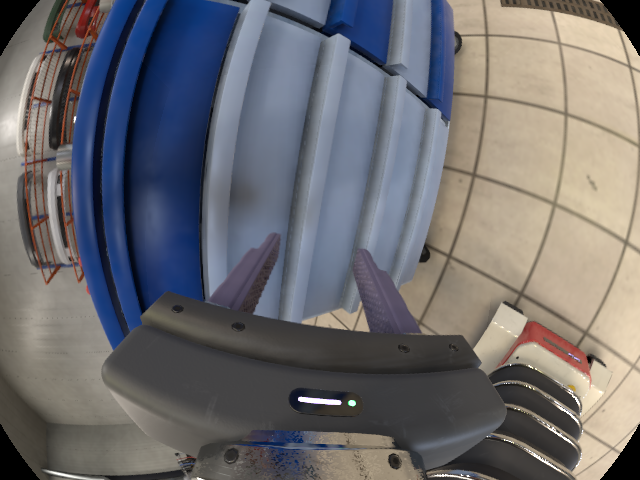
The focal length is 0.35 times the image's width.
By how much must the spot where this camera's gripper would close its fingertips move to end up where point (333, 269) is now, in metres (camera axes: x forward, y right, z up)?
(0.196, 0.027, -0.042)

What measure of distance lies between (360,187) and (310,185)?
0.420 feet

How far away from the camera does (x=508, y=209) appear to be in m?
0.526

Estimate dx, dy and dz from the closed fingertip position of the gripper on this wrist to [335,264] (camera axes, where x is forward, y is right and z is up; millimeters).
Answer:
(194, 30, -33)

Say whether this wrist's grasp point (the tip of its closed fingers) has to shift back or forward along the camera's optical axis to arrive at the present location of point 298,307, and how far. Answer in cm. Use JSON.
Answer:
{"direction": "forward", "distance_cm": 13.2}

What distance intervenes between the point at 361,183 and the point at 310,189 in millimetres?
129

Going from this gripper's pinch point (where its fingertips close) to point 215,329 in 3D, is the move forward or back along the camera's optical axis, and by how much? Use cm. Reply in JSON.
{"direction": "back", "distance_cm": 14.5}

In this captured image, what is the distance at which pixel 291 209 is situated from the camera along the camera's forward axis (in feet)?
1.033

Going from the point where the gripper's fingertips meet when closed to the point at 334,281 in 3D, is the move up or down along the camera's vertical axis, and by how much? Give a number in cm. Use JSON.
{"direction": "down", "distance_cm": 6.7}

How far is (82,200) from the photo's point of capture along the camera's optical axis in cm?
12.7

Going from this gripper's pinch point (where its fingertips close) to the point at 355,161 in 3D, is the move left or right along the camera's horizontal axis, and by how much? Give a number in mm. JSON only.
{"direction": "right", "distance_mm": 60}

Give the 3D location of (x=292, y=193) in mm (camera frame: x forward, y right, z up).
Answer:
(299, -38, 64)

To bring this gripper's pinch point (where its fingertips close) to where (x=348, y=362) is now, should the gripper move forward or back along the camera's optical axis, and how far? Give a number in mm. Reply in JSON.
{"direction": "back", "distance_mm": 147}

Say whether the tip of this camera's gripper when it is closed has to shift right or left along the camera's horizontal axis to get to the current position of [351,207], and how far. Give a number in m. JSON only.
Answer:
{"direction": "right", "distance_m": 0.056}

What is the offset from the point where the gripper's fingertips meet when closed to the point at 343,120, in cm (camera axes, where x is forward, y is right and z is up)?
(9.4, 3.8, 19.3)

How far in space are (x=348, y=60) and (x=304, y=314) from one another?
0.445m

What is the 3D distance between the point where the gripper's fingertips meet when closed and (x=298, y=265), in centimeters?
10.9

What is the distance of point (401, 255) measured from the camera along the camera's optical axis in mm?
514

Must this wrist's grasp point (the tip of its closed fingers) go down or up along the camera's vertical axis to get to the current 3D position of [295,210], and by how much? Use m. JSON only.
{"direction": "up", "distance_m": 0.053}

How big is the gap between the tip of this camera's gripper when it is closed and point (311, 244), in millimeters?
103
